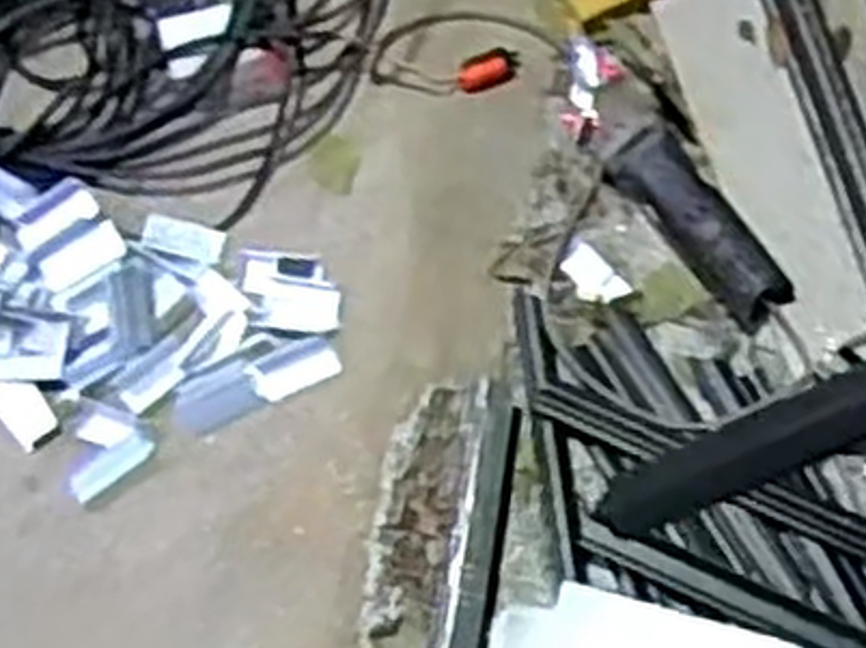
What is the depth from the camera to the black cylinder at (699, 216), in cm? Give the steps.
Edges: (626, 140), (771, 311)
True span across the view ≈ 18.9 cm
Apparent span = √((771 − 626)² + (311 − 140)²) = 224 px
Focal length ≈ 1550 px
Depth = focal length × true span ÷ apparent span = 1550 × 18.9 ÷ 224 = 130.8 cm
